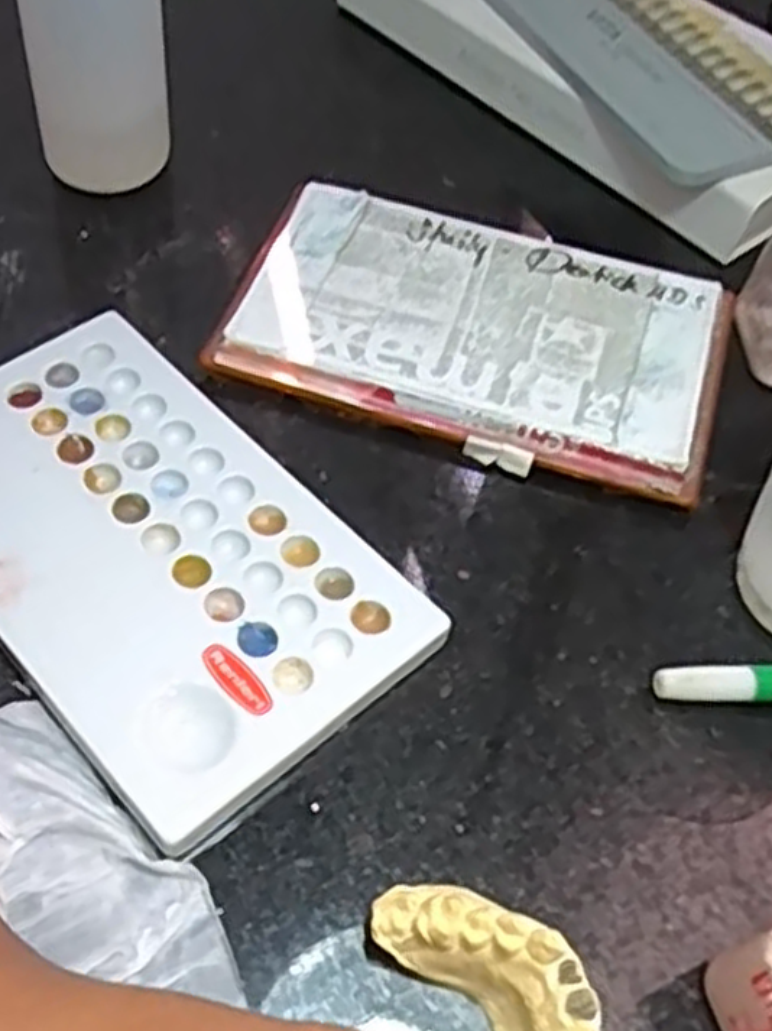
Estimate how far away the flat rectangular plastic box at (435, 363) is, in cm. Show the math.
Edge pixels: (235, 293), (714, 416)
True size ≈ 15.9 cm
Size in pixels = √((714 - 235)² + (416 - 293)²) = 495 px
Focal length ≈ 1000 px
Depth = focal length · true size / size in pixels = 1000 · 15.9 / 495 = 32.1 cm
